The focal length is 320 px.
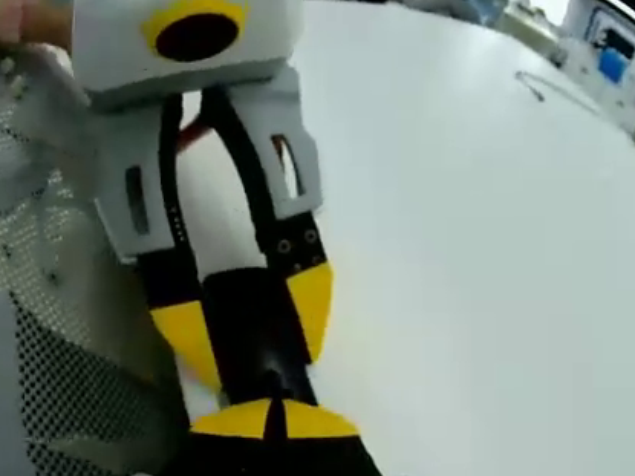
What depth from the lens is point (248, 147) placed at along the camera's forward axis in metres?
0.12

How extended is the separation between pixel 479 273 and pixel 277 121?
17.0 cm

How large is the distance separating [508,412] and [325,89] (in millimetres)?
332

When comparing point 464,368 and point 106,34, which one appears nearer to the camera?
point 106,34

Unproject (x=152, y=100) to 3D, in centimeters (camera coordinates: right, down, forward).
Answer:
(-5.8, -5.1, 9.9)

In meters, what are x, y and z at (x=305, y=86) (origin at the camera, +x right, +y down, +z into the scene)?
(-0.009, -0.164, 0.324)

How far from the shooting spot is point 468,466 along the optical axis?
0.428 feet

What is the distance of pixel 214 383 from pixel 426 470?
11.7 cm

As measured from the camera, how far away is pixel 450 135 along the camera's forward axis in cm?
30.6

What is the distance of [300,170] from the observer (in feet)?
0.41

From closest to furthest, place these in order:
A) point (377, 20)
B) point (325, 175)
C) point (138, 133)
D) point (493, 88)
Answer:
point (138, 133) < point (325, 175) < point (493, 88) < point (377, 20)

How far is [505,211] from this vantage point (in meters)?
0.25

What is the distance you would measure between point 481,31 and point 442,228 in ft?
3.05

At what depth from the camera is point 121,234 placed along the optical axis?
10.4cm

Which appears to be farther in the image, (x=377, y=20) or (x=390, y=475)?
(x=377, y=20)

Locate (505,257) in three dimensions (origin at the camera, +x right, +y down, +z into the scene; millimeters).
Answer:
(145, 14, 219)

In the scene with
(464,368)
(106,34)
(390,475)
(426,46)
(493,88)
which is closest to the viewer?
(106,34)

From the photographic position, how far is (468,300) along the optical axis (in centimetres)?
19.3

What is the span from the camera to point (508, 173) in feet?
0.94

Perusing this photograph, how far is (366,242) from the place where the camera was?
208mm

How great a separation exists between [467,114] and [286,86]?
0.32 metres

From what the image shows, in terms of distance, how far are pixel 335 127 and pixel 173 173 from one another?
192mm

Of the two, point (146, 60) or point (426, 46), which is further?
point (426, 46)
